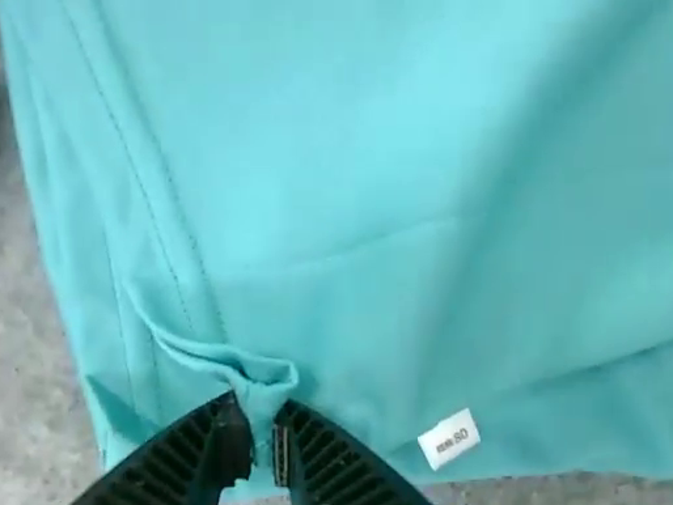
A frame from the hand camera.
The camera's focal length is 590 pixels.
the small white tag camera distance (centimetres) ... 14.9
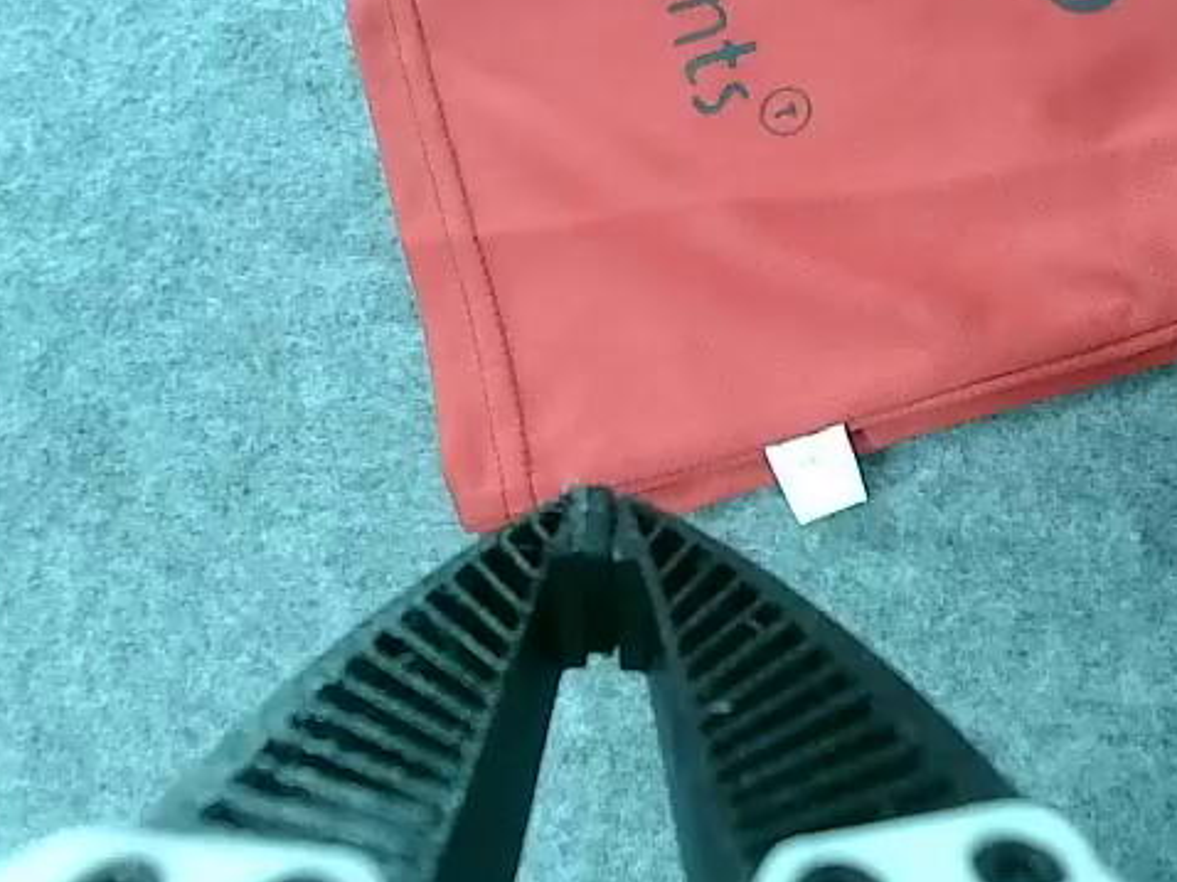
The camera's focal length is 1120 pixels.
the small white tag camera distance (centimetres) ... 23.2
